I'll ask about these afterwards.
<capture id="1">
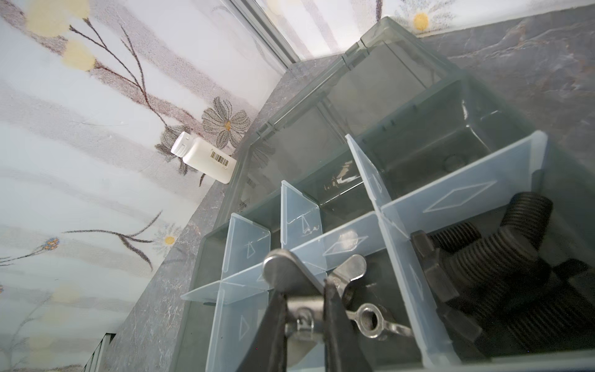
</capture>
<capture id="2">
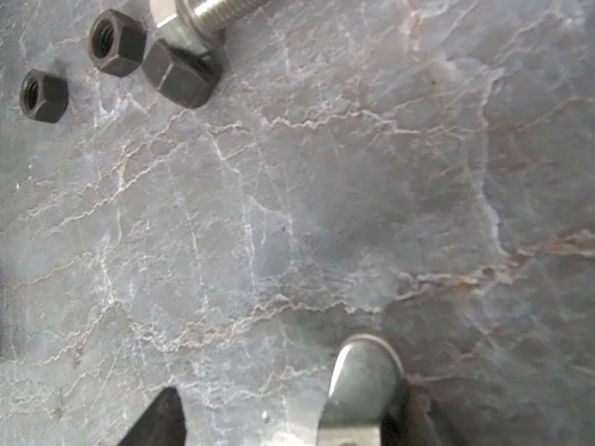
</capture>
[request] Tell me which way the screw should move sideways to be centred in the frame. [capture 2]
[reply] right
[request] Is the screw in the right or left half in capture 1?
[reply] right
